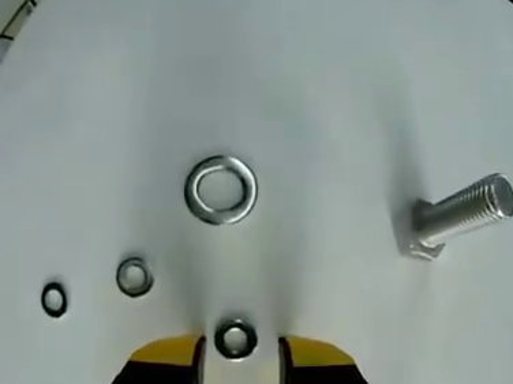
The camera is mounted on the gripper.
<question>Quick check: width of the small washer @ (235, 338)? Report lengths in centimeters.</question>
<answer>about 1.9 centimeters</answer>
